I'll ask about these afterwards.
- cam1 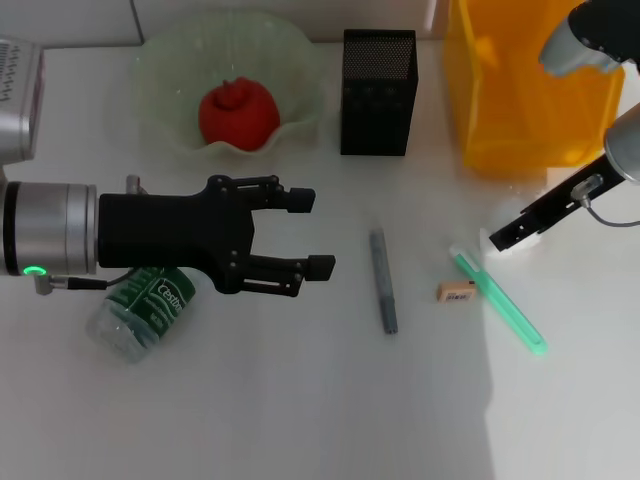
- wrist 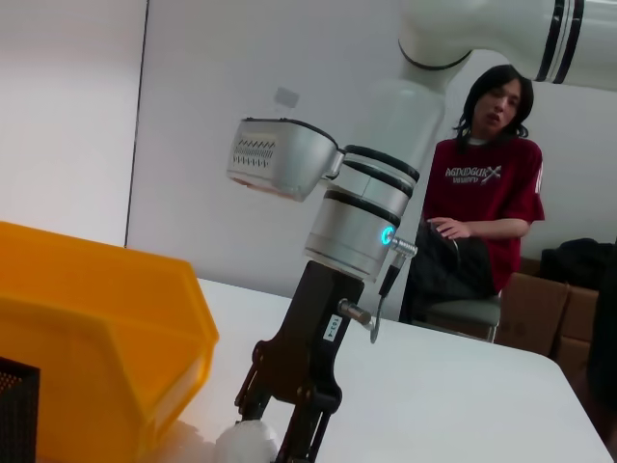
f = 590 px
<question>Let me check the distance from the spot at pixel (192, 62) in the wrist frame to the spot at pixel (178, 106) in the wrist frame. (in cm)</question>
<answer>6.0</answer>
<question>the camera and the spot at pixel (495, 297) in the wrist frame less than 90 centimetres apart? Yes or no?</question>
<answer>no</answer>
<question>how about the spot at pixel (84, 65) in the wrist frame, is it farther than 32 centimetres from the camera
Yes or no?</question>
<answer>yes</answer>
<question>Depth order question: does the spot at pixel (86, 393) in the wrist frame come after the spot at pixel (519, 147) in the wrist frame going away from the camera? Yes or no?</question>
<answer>no</answer>
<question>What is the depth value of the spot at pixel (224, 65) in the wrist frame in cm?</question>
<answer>76.0</answer>
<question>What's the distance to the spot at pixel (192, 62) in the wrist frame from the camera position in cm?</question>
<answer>76.6</answer>
